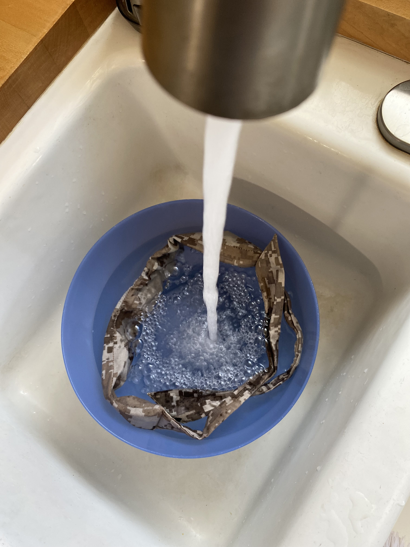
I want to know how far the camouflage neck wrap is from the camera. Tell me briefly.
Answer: Estimated at 49.6 centimeters.
